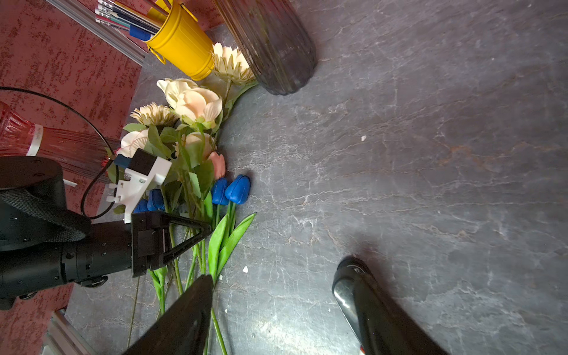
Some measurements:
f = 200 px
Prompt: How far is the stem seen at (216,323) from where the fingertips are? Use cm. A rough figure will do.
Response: About 27 cm.

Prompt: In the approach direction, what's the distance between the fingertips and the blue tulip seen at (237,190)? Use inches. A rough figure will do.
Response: Roughly 8 in ahead of the tips.

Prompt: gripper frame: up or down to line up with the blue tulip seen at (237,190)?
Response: It's down.

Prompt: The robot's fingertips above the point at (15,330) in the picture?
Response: Yes.

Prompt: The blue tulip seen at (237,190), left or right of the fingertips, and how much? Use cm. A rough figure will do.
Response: Just about 7 cm to the left.

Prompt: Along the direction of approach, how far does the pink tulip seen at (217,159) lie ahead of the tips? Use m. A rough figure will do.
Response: About 0.26 m, forward only.

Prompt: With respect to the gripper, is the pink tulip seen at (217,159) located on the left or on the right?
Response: Looks like left.

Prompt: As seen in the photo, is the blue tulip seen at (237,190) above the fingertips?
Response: Yes.

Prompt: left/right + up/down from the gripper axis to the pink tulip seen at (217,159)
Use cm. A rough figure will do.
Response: The gripper should go 11 cm to the left and 5 cm down.

